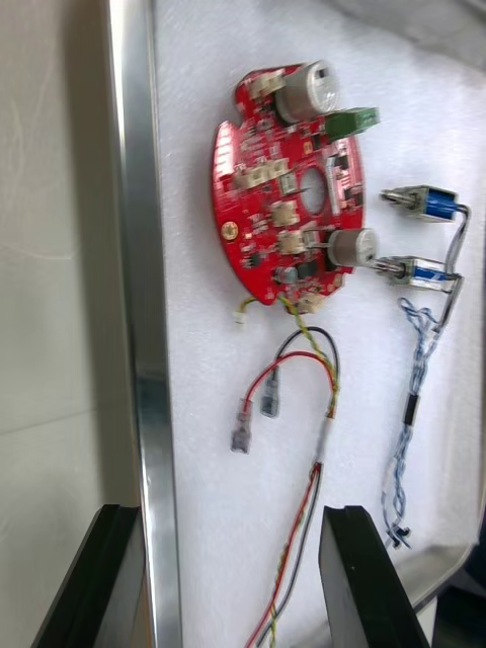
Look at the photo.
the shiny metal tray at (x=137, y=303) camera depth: 120 mm
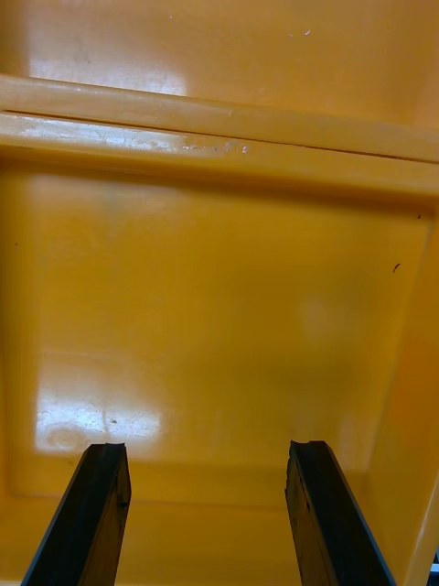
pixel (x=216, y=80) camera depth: 224 mm
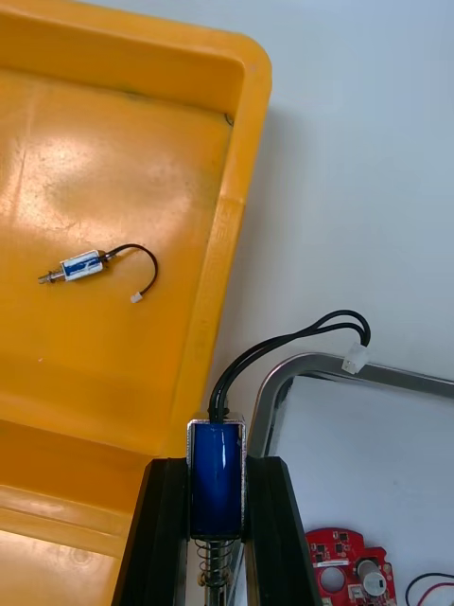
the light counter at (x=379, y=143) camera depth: 275 mm
